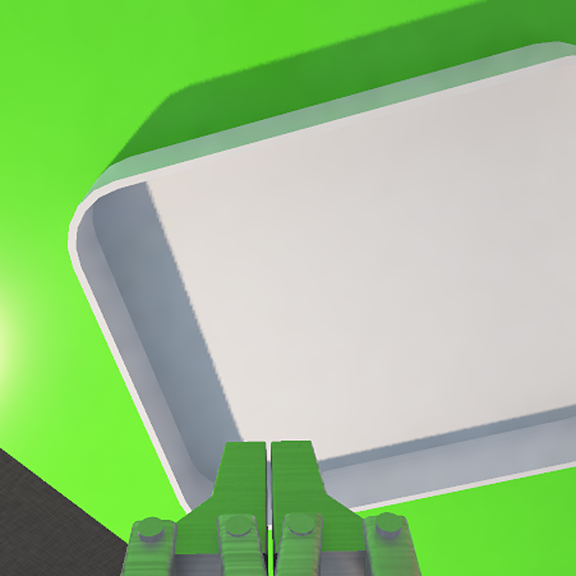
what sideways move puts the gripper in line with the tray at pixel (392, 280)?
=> right 0.072 m
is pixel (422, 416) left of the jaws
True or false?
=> false
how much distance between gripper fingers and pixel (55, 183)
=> 0.257 m
